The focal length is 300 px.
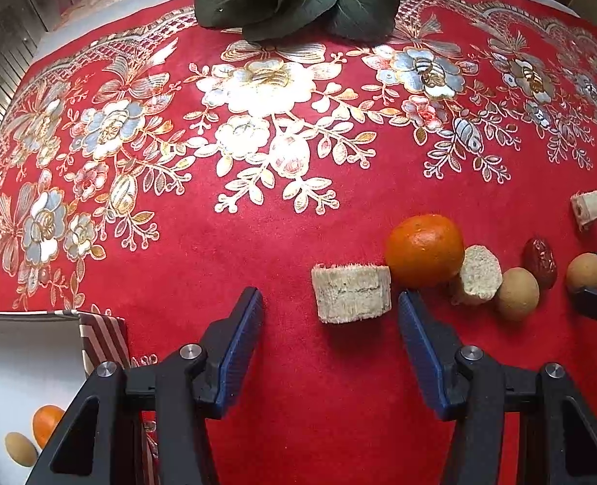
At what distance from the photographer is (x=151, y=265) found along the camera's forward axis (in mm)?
136

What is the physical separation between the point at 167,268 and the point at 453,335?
12.5 cm

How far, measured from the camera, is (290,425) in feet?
0.38

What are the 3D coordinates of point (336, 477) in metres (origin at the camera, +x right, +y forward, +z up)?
(0.014, 0.107, -0.110)

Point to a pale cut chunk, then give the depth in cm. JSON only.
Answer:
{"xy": [350, 292], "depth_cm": 10.4}

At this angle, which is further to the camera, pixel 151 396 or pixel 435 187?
pixel 435 187

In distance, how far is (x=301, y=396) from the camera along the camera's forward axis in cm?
11.9

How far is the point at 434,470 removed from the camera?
0.341ft

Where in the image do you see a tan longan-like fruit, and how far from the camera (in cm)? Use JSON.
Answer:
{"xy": [518, 295], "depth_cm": 10.7}

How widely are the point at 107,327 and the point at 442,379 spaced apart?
0.13 m

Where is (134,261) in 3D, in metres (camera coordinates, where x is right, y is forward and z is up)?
(-0.084, 0.136, -0.011)

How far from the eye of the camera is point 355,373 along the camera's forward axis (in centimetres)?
12.1

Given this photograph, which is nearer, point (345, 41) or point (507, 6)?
point (345, 41)

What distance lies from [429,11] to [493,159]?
0.517 feet

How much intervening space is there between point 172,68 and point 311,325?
18.8 centimetres

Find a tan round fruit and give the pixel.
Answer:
(20, 447)

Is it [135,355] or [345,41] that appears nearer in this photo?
[135,355]

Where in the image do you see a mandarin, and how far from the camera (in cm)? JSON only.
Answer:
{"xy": [423, 249], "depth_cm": 10.7}

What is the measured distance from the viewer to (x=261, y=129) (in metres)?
0.15

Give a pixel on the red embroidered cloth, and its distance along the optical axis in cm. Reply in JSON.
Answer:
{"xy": [333, 392], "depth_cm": 11.9}

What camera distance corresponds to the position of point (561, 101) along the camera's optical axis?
0.524 feet

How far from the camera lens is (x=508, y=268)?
12.9 centimetres

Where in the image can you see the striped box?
(17, 373)
